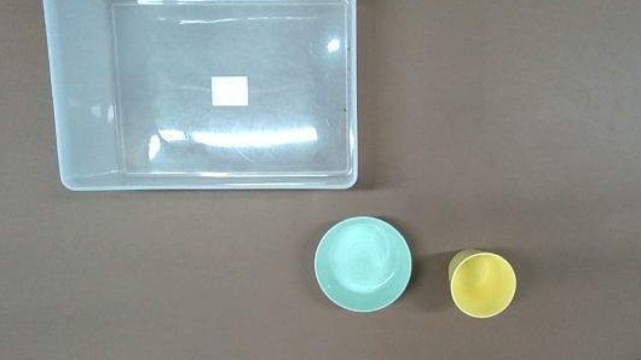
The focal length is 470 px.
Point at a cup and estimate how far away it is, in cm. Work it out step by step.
Location: (483, 283)
Opposite edges: (482, 251), (482, 318)
Apparent span = 318 - 251 = 67 px
Physical span ~ 8.2 cm
Distance = focal length * physical span / apparent span = 470 * 8.2 / 67 = 57.5 cm
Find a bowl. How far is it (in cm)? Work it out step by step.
Location: (363, 263)
Opposite edges: (317, 279), (409, 248)
Apparent span = sqrt((409 - 317)**2 + (279 - 248)**2) = 97 px
Physical span ~ 12.4 cm
Distance = focal length * physical span / apparent span = 470 * 12.4 / 97 = 60.1 cm
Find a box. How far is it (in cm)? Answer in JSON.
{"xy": [71, 155], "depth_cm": 51.2}
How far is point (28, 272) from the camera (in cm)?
61.1
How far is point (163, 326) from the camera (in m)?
0.625
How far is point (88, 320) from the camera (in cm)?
62.1
